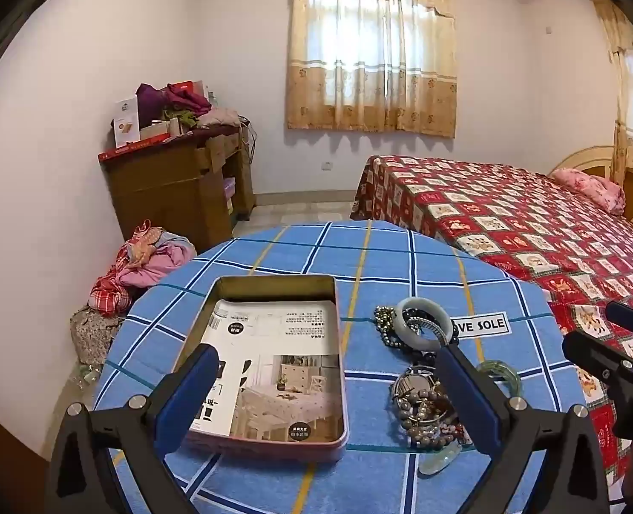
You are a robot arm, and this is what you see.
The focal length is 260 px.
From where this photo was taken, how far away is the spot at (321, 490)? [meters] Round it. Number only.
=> 0.14
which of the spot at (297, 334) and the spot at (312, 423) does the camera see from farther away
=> spot at (297, 334)
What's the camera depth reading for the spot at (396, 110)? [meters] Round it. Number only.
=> 1.86
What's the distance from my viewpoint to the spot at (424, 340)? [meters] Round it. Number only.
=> 0.26
